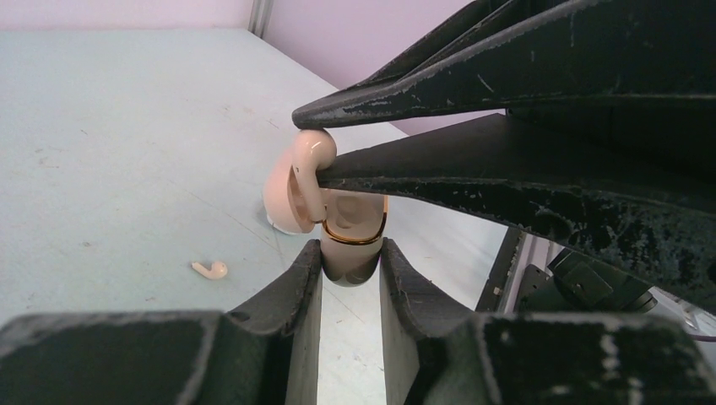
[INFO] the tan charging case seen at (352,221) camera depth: 12.5 centimeters
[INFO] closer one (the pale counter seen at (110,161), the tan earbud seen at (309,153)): the tan earbud
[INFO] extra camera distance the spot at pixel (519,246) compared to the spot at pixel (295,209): 46.7 centimeters
